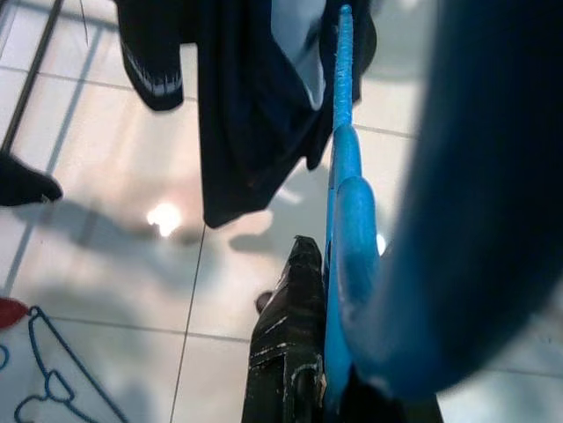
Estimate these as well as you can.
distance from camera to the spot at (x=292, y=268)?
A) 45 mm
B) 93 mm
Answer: B
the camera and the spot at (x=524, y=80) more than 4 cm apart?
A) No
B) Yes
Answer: B
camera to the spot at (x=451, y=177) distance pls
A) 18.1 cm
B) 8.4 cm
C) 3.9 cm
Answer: B
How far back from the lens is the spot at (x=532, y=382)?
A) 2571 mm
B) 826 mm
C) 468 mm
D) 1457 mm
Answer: B
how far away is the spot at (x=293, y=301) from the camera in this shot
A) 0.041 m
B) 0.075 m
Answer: B
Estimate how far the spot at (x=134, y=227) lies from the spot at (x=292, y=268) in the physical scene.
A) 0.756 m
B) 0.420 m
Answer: A
